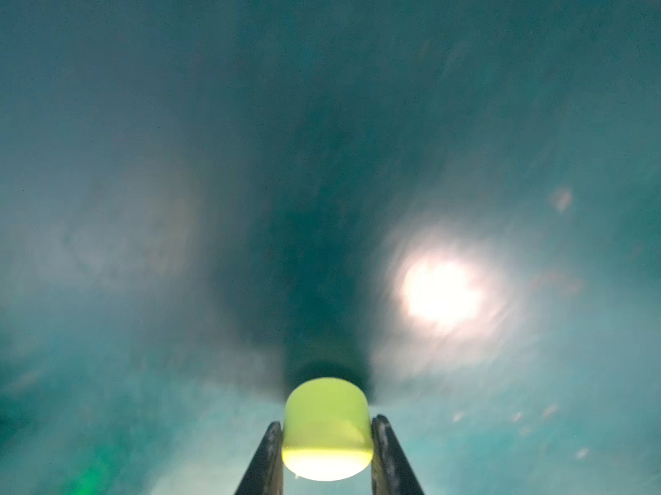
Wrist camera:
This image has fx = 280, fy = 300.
**Which has the lower depth value, the point at (x=179, y=388) or the point at (x=336, y=255)?**
the point at (x=336, y=255)

**Camera distance of the lime cylinder at (x=326, y=428)?**
7.8 cm

**Depth of the point at (x=531, y=220) from the viewer?**
7.5 cm

**Give the depth of the point at (x=61, y=209) relative to the camera.**
7.7 cm

